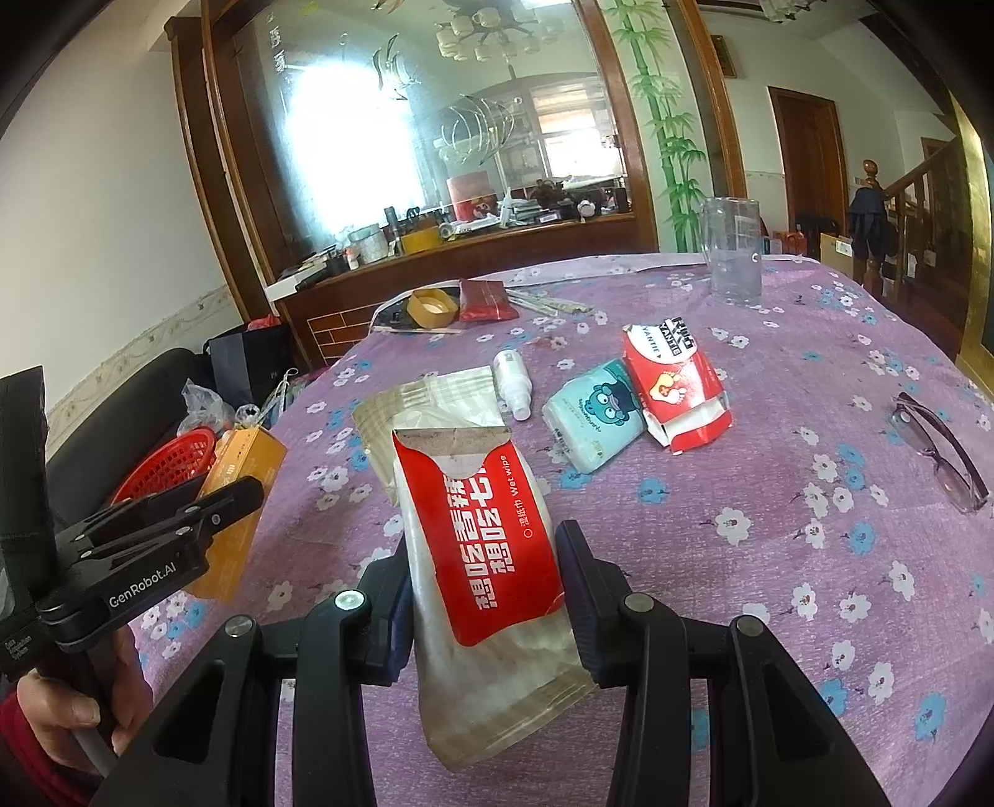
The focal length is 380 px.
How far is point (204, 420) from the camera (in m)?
0.955
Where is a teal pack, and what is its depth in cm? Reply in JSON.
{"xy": [595, 416], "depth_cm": 24.7}
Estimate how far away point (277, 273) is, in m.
1.172
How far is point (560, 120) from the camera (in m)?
0.773
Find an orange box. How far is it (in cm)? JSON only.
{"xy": [250, 452], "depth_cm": 18.3}
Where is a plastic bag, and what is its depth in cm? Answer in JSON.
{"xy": [205, 407], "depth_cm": 97.1}
